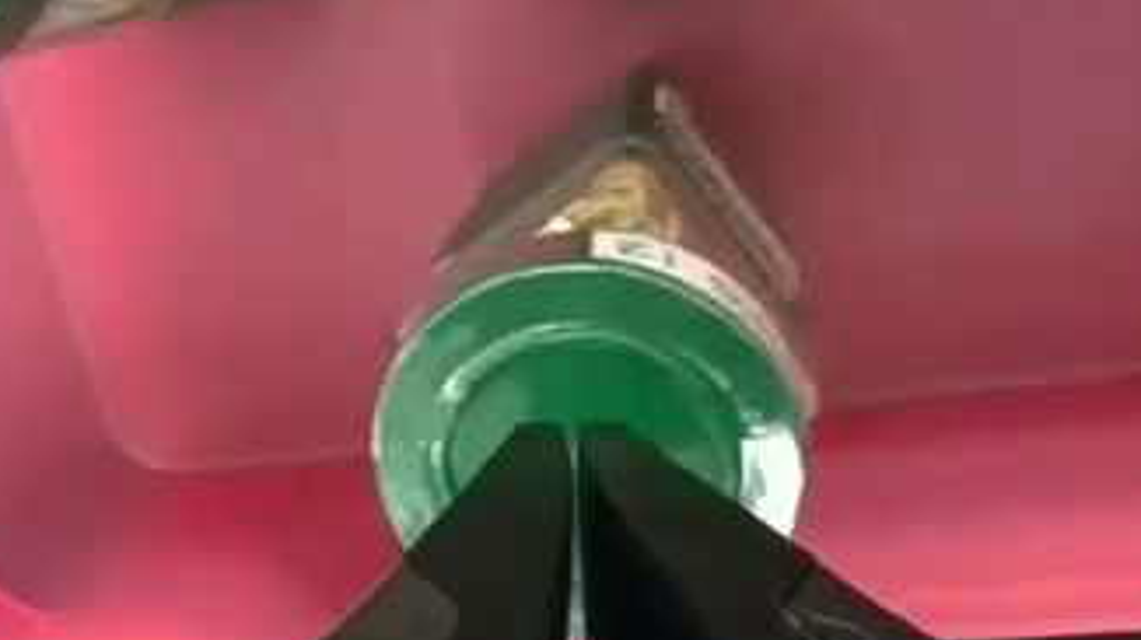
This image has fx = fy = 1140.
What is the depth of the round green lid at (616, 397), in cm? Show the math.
Physical span: about 4.2 cm
Endpoints: (381, 406), (793, 391)
Apparent span = sqrt((793 - 381)^2 + (406 - 391)^2) = 412 px
Depth = focal length * physical span / apparent span = 1140 * 4.2 / 412 = 11.6 cm
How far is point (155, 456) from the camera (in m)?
0.261
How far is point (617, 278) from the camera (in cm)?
11.3
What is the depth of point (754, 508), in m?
0.114
